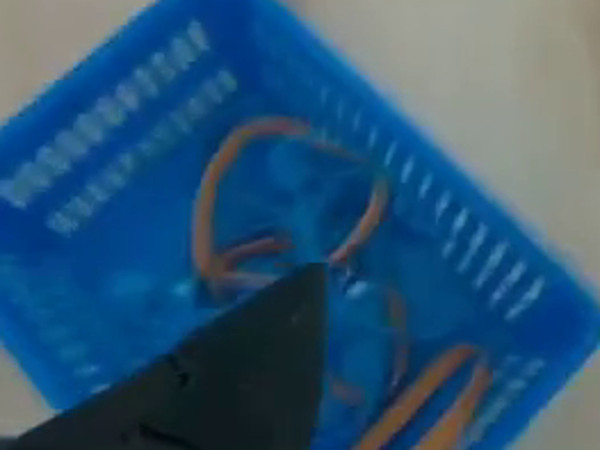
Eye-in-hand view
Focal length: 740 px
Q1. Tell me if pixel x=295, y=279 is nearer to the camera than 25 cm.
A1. Yes

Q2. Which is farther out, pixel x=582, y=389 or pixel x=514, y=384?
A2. Pixel x=582, y=389

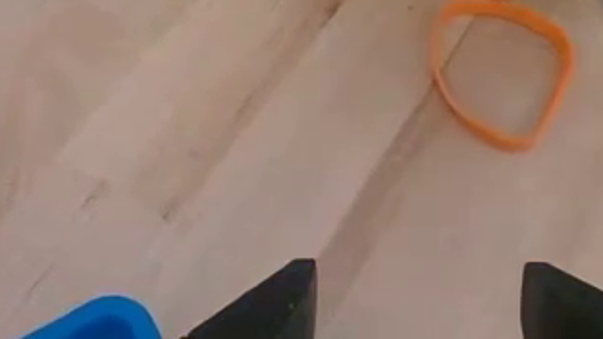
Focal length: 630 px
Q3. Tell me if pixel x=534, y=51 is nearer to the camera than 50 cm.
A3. Yes

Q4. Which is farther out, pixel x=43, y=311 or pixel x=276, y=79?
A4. Pixel x=276, y=79

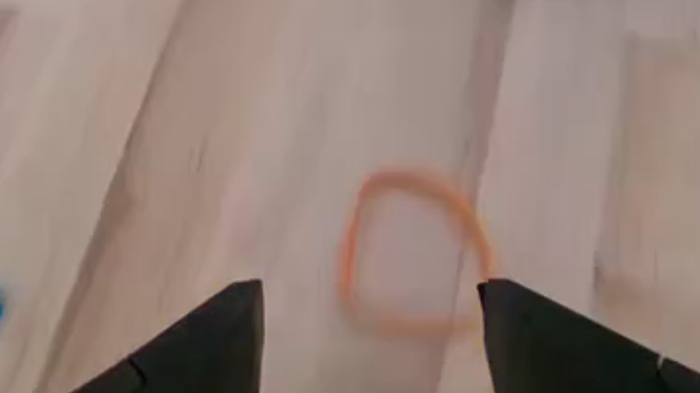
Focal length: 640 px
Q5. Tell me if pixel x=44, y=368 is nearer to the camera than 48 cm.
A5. Yes

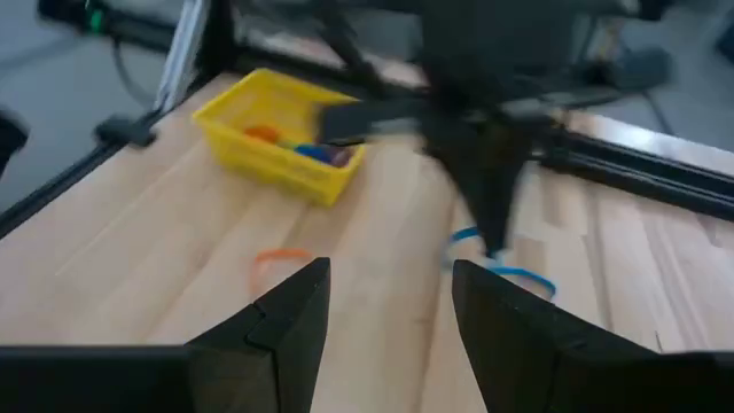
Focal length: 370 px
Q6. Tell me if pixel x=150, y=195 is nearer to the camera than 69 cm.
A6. Yes

